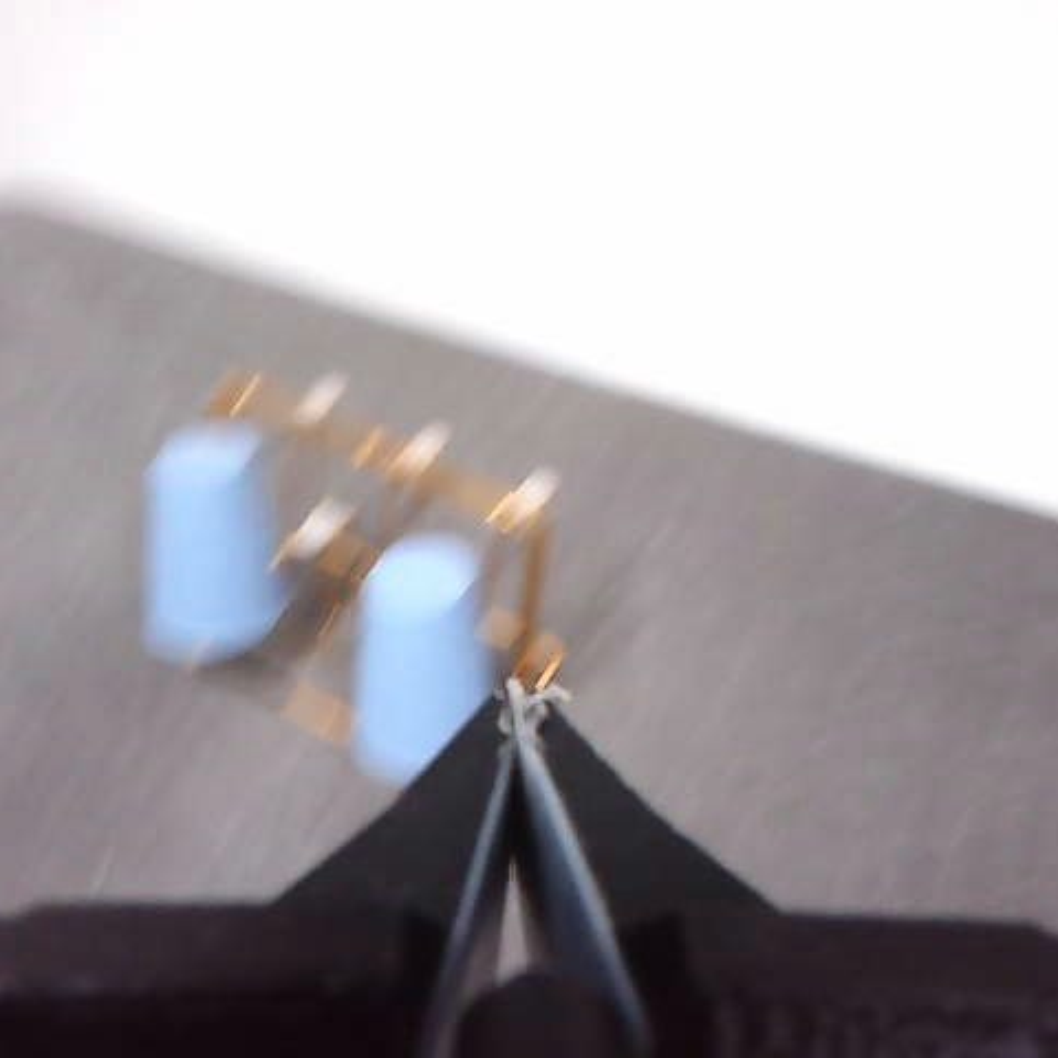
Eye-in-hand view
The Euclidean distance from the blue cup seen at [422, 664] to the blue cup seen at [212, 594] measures 133 millimeters.
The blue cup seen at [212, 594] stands 174 millimeters high.
